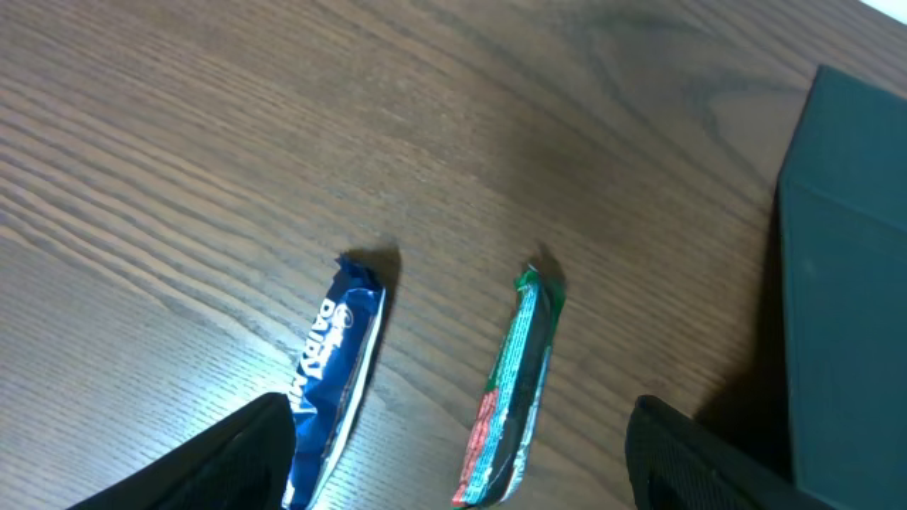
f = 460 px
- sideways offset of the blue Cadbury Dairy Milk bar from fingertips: 6.3 centimeters left
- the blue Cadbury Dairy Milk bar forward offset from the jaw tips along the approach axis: 12.1 centimeters
